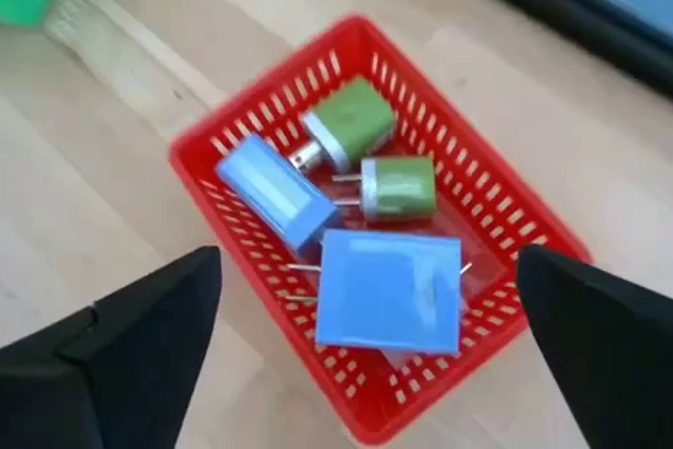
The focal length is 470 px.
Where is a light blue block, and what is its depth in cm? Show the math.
Position in the image: (388, 299)
Opposite edges: (321, 285), (461, 296)
Apparent size = √((461 - 321)² + (296 - 285)²) = 140 px
Real size ≈ 5.5 cm
Depth = focal length × real size / apparent size = 470 × 5.5 / 140 = 18.5 cm
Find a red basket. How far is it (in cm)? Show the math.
Position in the image: (495, 215)
Opposite edges: (268, 73), (484, 361)
Apparent size = √((484 - 268)² + (361 - 73)²) = 360 px
Real size ≈ 15.3 cm
Depth = focal length × real size / apparent size = 470 × 15.3 / 360 = 20.0 cm
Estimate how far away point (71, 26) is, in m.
0.312
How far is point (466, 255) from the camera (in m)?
0.238
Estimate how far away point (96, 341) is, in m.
0.063
